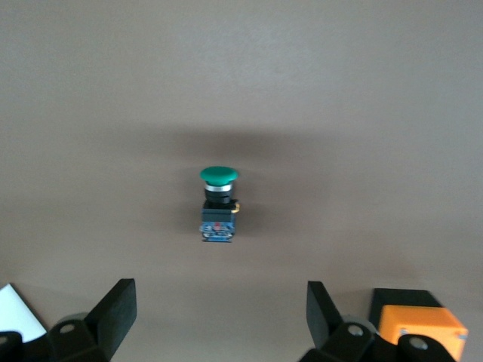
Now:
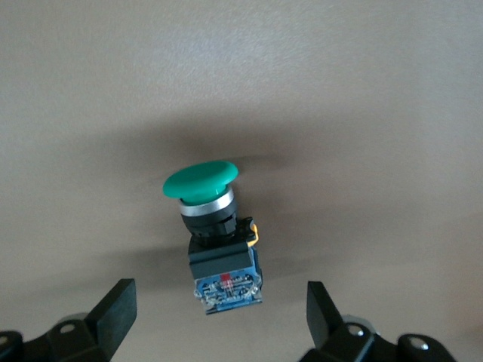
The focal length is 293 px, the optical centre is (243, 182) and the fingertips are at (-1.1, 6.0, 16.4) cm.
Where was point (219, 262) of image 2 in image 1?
[216, 216]
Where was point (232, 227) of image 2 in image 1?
[227, 201]
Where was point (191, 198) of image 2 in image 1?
[211, 182]
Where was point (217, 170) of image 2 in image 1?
[228, 173]
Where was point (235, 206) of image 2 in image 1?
[231, 192]
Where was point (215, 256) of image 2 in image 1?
[215, 213]
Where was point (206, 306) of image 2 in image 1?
[203, 237]
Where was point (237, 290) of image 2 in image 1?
[220, 232]
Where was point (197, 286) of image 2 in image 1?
[202, 225]
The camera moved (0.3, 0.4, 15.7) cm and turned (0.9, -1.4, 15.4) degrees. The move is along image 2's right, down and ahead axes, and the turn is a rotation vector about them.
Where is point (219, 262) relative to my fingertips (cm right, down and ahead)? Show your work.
Match in image 1: (216, 216)
Lens distortion: small
Corrected for the turn = (216, 216) rotated by (-0.9, 1.4, -15.4) degrees = (234, 226)
Disparity in y = 226 - 262 = -36 px
Pixels from centre = 226 - 182 = 44 px
Depth = (focal length × move down - pixels from centre × move ahead) / disparity = (293 × 0.4 - 44 × 15.7) / (-36) = (117.2 - 690.8) / (-36) = -573.6 / (-36) = 15.9 cm
Right of the camera = (x - centre x) × depth / focal length = (219 - 243) × 15.9 / 293 = -1.3 cm
Down from the camera = (y - centre y) × depth / focal length = (262 - 182) × 15.9 / 293 = 4.3 cm
From the fingertips = (right, down, depth) - fingertips = (-1.3, 4.3, 15.9) - (-1.1, 6.0, 16.4) = (-0.2, -1.7, -0.5) cm
Would the fingertips close on that exact spot? maybe
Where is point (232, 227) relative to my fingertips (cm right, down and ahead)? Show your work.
Match in image 1: (227, 201)
Lens distortion: small
Corrected for the turn = (227, 201) rotated by (-0.9, 1.4, -15.4) degrees = (240, 208)
Disparity in y = 208 - 227 = -19 px
Pixels from centre = 208 - 182 = 26 px
Depth = (focal length × move down - pixels from centre × move ahead) / disparity = (293 × 0.4 - 26 × 15.7) / (-19) = (117.2 - 408.2) / (-19) = -291 / (-19) = 15.3 cm
Right of the camera = (x - centre x) × depth / focal length = (232 - 243) × 15.3 / 293 = -0.6 cm
Down from the camera = (y - centre y) × depth / focal length = (227 - 182) × 15.3 / 293 = 2.3 cm
From the fingertips = (right, down, depth) - fingertips = (-0.6, 2.3, 15.3) - (-1.1, 6.0, 16.4) = (0.5, -3.7, -1.1) cm
Would the fingertips close on that exact spot? no
